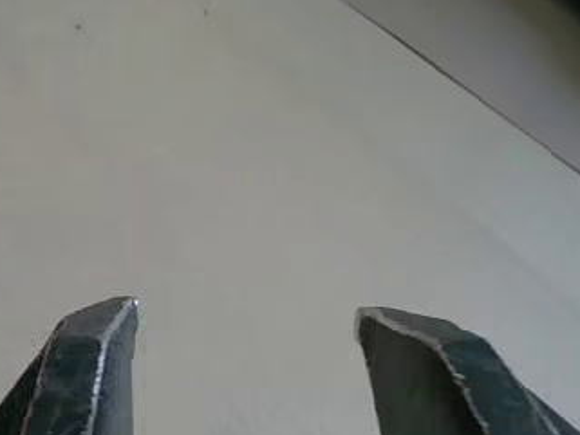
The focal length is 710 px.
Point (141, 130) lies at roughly 0.21m from the camera.
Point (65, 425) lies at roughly 0.06m from the camera.
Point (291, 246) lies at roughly 0.20m from the camera.
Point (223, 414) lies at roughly 0.16m from the camera.
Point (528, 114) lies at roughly 0.28m from the camera.
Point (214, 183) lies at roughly 0.20m from the camera.
